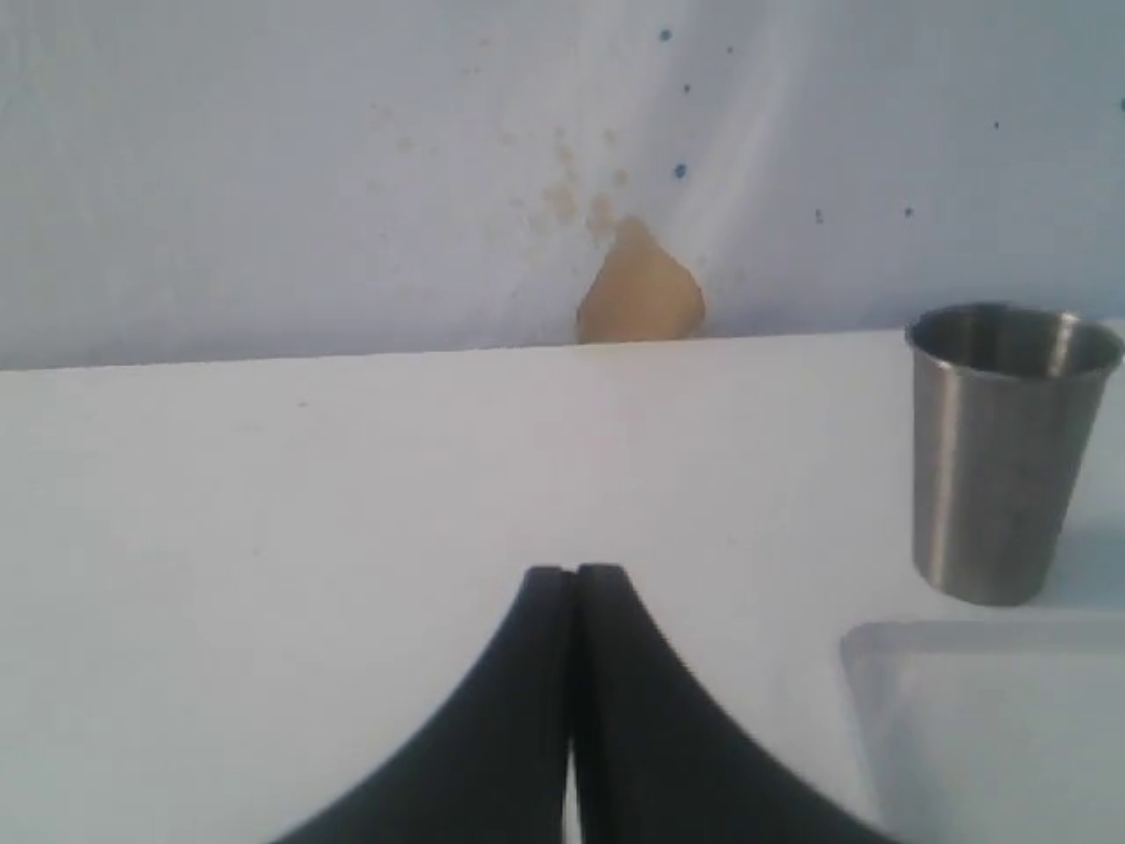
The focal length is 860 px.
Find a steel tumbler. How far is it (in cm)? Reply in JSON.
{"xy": [1006, 454], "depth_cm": 37.5}
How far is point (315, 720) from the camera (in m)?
0.370
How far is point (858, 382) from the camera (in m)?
0.650
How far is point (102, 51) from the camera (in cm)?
68.8
